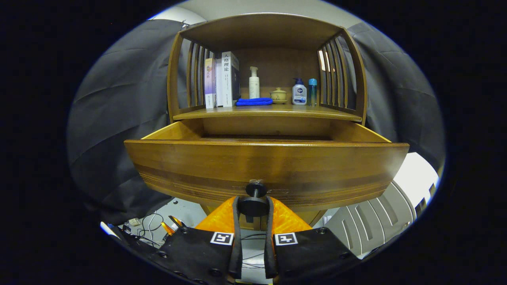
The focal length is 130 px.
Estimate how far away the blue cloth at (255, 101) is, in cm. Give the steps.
Physical size ~ 13.0 cm
Opposite edges: (236, 102), (272, 101)
Apparent size = sqrt((272 - 236)**2 + (102 - 101)**2) = 36 px
Distance from the camera = focal length * physical size / apparent size = 130 * 13.0 / 36 = 46.9 cm
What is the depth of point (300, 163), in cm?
13.6
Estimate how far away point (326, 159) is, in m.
0.131
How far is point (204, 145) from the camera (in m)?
0.138
